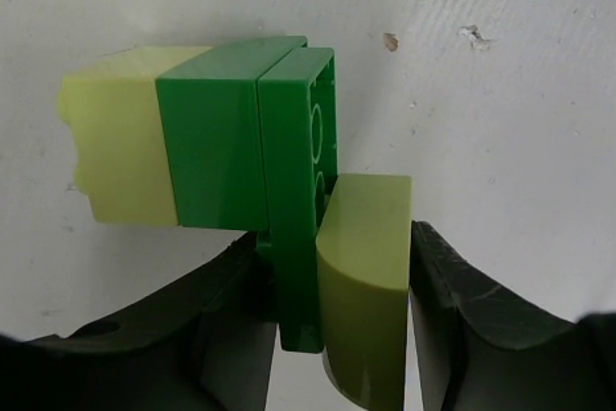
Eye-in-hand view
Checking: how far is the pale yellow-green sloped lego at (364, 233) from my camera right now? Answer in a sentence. I'd estimate 10.8 cm.
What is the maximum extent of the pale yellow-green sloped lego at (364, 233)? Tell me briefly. close to 5.4 cm
